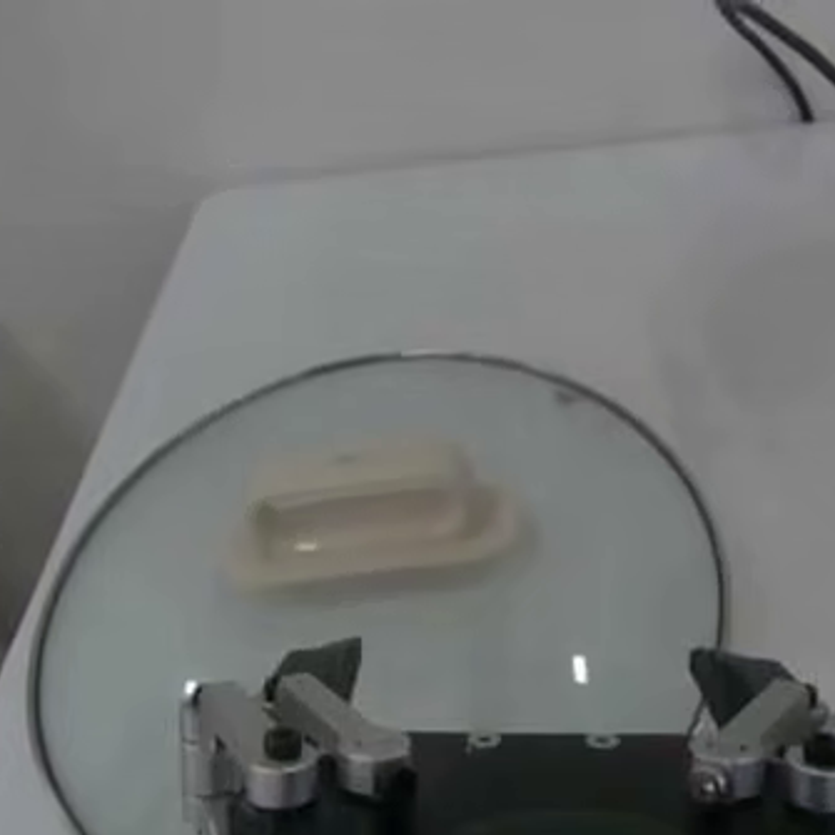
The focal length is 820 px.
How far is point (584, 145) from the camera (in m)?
0.597
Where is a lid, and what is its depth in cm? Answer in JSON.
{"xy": [427, 504], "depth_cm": 30.8}
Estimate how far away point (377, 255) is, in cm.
52.2
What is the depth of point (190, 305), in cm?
50.6
